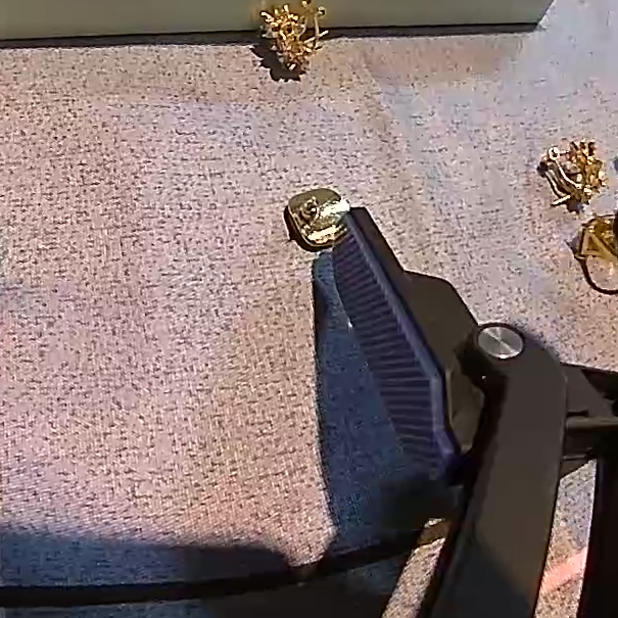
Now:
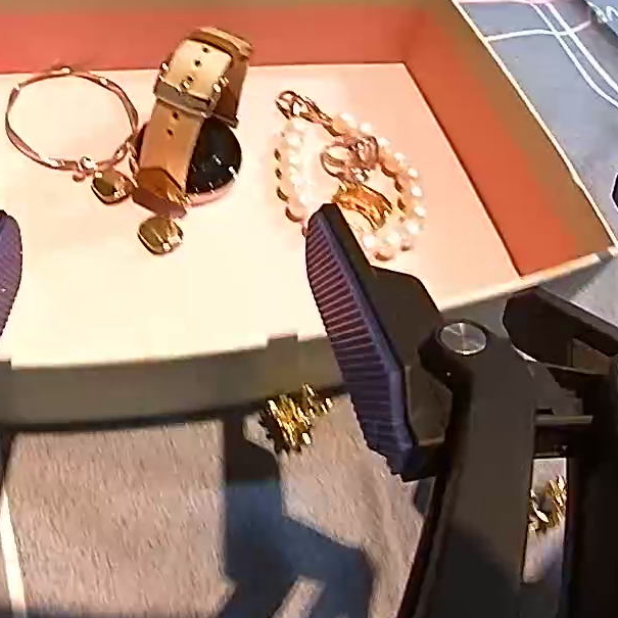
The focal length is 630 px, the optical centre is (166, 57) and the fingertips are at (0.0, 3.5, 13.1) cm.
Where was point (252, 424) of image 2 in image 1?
[248, 51]
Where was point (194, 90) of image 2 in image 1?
out of view
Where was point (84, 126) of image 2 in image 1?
out of view
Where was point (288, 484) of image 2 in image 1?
[285, 106]
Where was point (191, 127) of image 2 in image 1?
out of view
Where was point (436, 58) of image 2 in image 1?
out of view
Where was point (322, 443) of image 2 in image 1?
[322, 74]
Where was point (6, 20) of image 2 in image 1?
out of view
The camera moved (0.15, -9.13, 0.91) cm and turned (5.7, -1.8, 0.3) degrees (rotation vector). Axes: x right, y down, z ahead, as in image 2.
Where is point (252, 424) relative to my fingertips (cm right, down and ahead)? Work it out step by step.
Same point in image 1: (248, 51)
Lens distortion: too large to triangulate
Depth ≈ 15.8 cm
Right of the camera ≈ 2.5 cm
Down from the camera ≈ 10.6 cm
Offset = (right, down, depth) − fingertips = (2.5, 10.6, 15.8) − (0.0, 3.5, 13.1) = (2.5, 7.1, 2.7) cm
If I closed now, would that point be between the fingertips? no
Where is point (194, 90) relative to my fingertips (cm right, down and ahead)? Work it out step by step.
Same point in image 1: out of view, so can't triangulate
Depth ≈ 18.8 cm
Right of the camera = (x − centre x) × depth ÷ focal length = (194 − 166) × 18.8 ÷ 630 = 0.8 cm
Down from the camera = (y − centre y) × depth ÷ focal length = (90 − 57) × 18.8 ÷ 630 = 1.0 cm
Offset = (right, down, depth) − fingertips = (0.8, 1.0, 18.8) − (0.0, 3.5, 13.1) = (0.8, -2.5, 5.7) cm
If I closed now, would that point be between the fingertips? no
